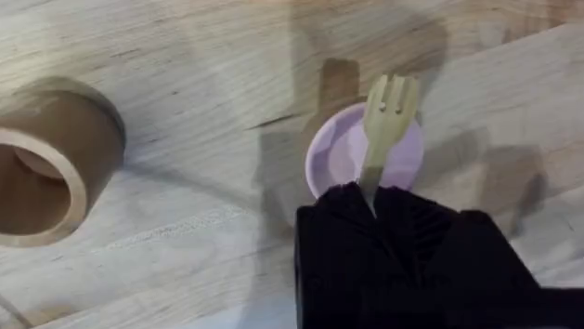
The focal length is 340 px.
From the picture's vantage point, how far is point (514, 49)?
216mm

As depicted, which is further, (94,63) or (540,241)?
(540,241)

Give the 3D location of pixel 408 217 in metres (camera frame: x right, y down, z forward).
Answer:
(0.056, 0.026, 0.163)

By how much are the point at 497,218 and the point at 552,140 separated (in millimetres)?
72

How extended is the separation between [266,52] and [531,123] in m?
0.20

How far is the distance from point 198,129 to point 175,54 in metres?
0.04

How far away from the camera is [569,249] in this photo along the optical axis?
311 mm

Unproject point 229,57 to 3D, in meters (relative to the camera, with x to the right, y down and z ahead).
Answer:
(-0.034, -0.059, 0.187)

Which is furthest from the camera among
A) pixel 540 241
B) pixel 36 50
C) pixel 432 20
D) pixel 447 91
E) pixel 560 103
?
pixel 540 241

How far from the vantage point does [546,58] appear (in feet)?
0.73

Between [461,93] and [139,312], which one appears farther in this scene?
[139,312]

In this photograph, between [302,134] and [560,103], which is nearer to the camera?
[302,134]

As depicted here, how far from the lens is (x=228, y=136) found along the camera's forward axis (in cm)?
20.6

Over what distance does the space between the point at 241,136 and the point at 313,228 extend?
0.278ft

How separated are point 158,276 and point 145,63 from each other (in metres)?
0.15

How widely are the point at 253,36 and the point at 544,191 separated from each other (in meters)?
0.26

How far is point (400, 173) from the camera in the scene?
23.0 centimetres

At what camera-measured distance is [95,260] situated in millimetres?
226

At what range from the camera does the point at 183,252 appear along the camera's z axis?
0.24 meters

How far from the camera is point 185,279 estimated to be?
0.809ft

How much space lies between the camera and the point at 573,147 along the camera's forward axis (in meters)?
0.26

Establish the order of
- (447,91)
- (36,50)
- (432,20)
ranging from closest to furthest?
1. (36,50)
2. (432,20)
3. (447,91)

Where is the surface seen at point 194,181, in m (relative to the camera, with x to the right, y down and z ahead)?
(-0.062, 0.011, 0.215)
